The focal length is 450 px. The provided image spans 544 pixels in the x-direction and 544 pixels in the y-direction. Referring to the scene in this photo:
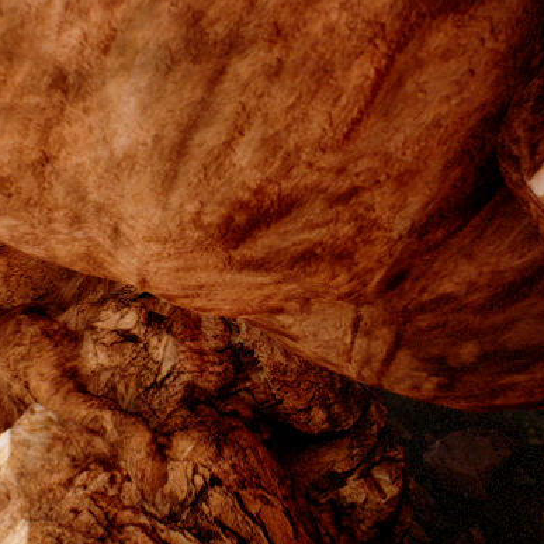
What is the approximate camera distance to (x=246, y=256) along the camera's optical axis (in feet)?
20.2

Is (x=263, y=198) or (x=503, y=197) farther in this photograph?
(x=503, y=197)

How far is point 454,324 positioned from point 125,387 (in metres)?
9.63

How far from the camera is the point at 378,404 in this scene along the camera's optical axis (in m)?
17.7

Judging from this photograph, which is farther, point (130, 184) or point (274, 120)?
point (130, 184)

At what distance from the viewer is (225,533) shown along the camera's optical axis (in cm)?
1132

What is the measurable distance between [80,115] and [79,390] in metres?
9.80

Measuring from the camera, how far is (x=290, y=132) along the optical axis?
4.69 meters

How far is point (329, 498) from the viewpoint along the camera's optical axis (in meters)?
14.9

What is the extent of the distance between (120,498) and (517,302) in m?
9.88

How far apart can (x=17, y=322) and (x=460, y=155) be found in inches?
518

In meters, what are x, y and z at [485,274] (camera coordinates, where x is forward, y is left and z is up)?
(6.72, -3.06, -0.01)

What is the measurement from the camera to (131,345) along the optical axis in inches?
540

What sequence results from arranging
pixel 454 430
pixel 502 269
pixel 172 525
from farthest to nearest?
pixel 454 430 > pixel 172 525 > pixel 502 269

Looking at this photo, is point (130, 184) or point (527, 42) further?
point (130, 184)

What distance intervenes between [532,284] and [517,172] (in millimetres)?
2530

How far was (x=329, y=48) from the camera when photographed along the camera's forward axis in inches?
171

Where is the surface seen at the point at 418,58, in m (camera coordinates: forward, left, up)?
(4.38, -1.44, 2.13)

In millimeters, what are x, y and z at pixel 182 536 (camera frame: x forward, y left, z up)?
(11147, 2173, -6207)

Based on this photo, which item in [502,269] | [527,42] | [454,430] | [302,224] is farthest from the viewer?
[454,430]

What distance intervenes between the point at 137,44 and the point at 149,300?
35.1 feet

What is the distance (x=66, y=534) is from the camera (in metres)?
10.2

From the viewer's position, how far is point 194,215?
5.35m
